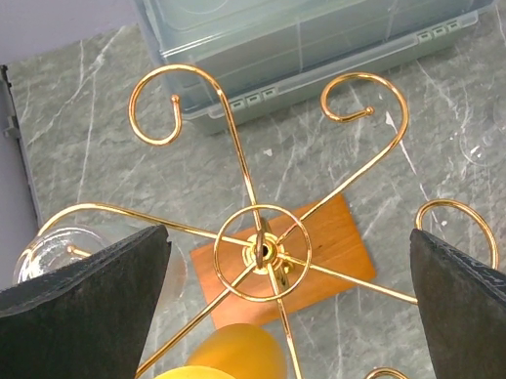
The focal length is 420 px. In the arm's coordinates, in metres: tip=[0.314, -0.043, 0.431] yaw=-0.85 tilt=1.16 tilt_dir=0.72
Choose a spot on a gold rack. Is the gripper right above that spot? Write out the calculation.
Gold rack: at (272, 258)
Where the gripper would land: (300, 286)
Gap right in the image ≈ -0.014 m
Gap up in the image ≈ 0.003 m
Image right, in the arm's axes = (cos(yaw), sin(yaw)) = (cos(-0.85), sin(-0.85)) = (0.660, -0.751)
Image up, in the arm's axes = (-sin(yaw), cos(yaw)) = (0.751, 0.660)
Move = gap right × image right + gap up × image up = -0.014 × (0.660, -0.751) + 0.003 × (0.751, 0.660) = (-0.007, 0.012) m
Goal = tip + move = (0.314, -0.043) + (-0.007, 0.012) = (0.307, -0.031) m
Length of the move = √((-0.007)² + 0.012²) = 0.014 m
Lined up (within 0.02 m)? 0.014 < 0.02, so yes
